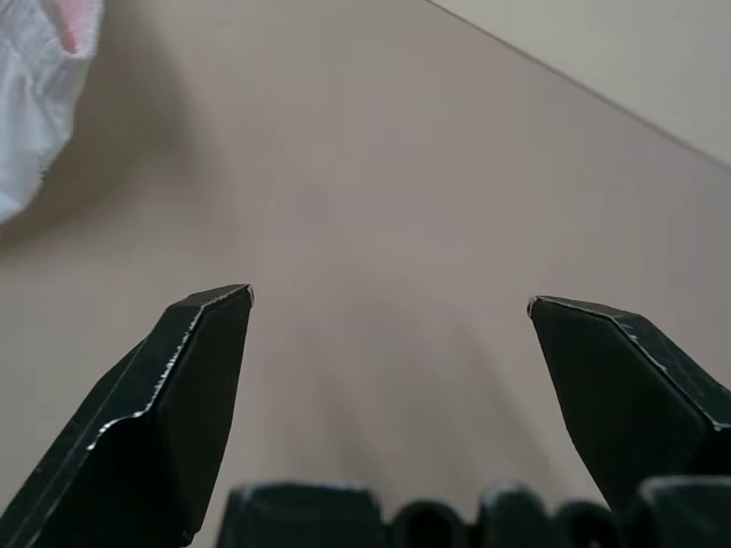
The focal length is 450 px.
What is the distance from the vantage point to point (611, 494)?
7.2 centimetres

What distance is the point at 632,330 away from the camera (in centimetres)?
7.1

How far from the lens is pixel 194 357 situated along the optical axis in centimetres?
6.7

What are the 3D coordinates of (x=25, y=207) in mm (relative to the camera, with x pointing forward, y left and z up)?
(191, 143, 25)

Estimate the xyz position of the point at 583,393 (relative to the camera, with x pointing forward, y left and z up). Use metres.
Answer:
(0.081, -0.040, -0.023)

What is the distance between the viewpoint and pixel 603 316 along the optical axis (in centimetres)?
7.6

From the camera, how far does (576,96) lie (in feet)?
1.039

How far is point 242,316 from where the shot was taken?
0.313 feet

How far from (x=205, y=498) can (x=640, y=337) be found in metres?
0.072

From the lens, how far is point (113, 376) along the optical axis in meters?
0.062

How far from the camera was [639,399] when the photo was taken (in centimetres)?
6.7

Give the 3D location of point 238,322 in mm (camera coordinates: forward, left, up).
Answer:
(91, 25, -11)

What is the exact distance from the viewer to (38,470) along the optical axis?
5.4 cm

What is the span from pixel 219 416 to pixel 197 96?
20.6 centimetres
